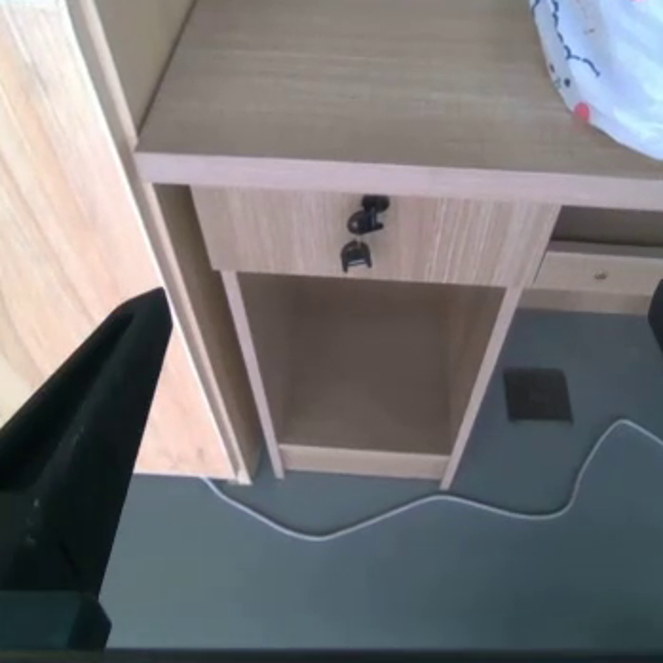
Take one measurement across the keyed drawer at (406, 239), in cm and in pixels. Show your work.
Actual size ≈ 27.3 cm
Opposite edges: (202, 229), (543, 246)
Apparent size = √((543 − 202)² + (246 − 229)²) = 341 px
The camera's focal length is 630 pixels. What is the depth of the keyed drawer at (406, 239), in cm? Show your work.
Distance from the camera = focal length × actual size / apparent size = 630 × 27.3 / 341 = 50.4 cm
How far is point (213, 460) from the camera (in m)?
0.860
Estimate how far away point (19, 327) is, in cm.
60.9
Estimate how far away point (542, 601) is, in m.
0.917
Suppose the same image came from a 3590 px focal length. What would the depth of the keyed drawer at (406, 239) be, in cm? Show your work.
Distance from the camera = focal length × actual size / apparent size = 3590 × 27.3 / 341 = 287.4 cm
